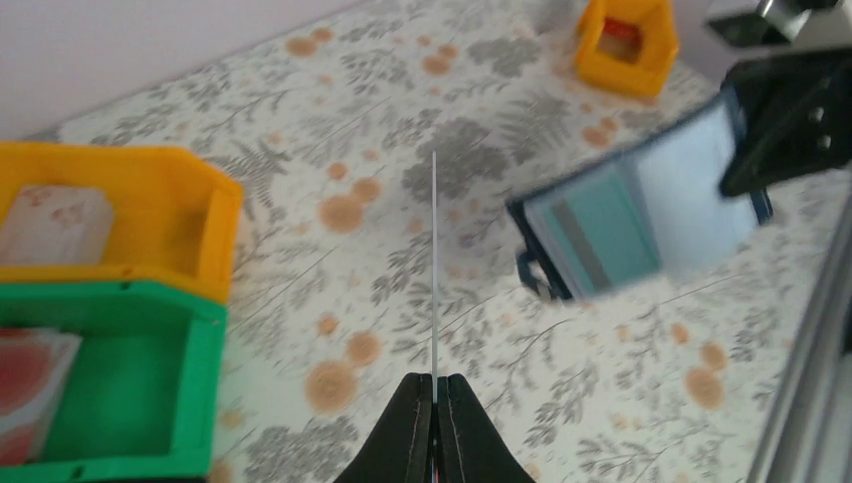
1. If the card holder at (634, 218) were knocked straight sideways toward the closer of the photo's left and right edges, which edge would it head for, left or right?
right
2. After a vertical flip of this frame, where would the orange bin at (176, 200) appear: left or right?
left
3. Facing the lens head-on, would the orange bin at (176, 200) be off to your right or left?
right
